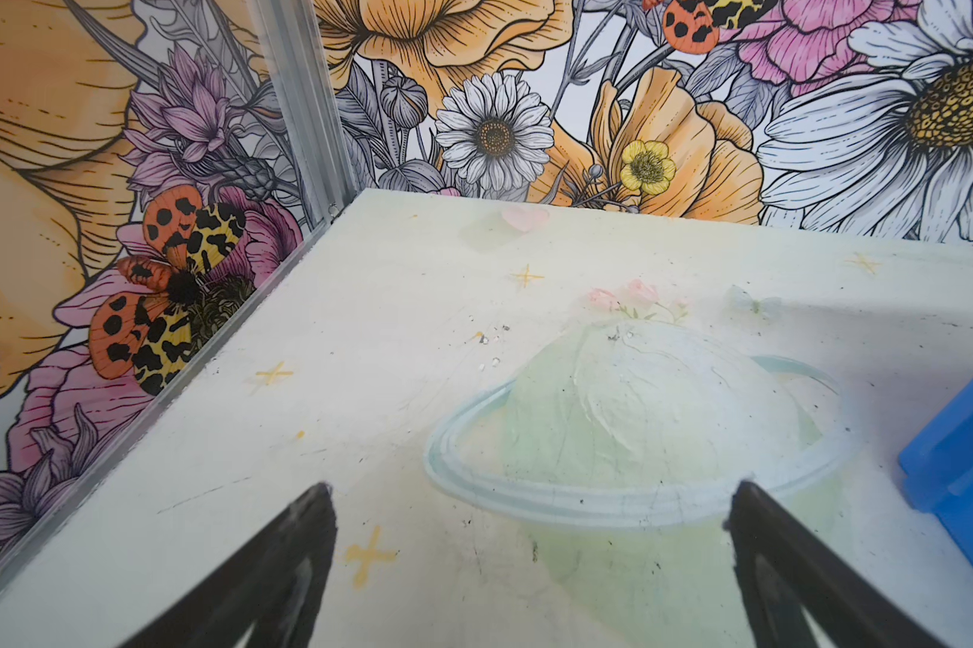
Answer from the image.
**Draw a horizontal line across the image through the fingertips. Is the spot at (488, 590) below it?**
Yes

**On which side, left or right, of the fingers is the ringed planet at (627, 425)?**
Right

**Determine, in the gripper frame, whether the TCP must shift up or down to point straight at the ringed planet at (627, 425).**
Down

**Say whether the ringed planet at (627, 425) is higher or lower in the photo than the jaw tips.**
Higher

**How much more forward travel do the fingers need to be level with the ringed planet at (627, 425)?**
Roughly 122 mm

